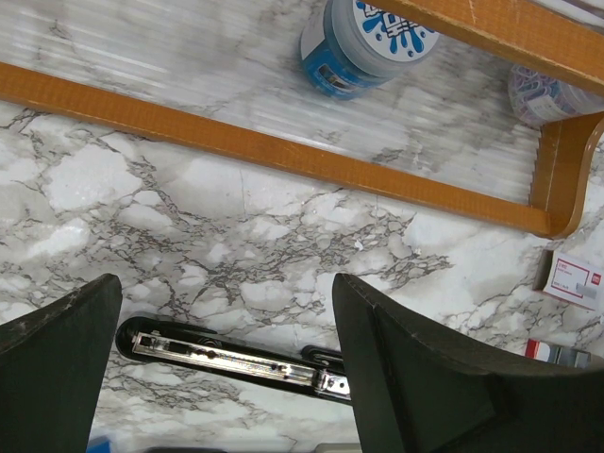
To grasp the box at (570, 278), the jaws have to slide right.
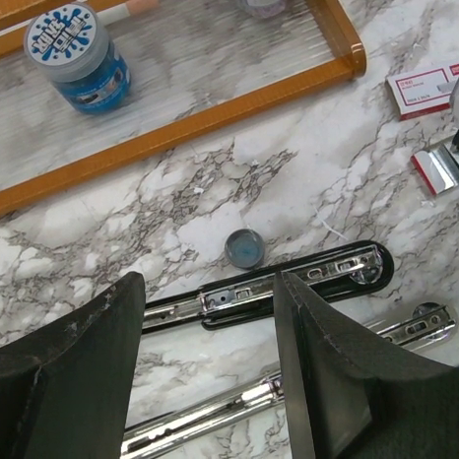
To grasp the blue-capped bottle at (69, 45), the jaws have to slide left.
